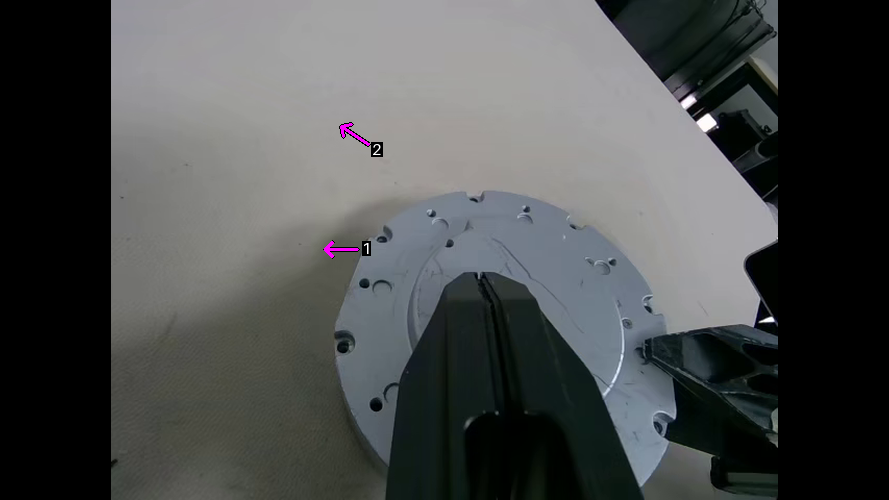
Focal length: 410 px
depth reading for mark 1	14.7cm
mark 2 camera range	17.9cm
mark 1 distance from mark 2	6.3cm
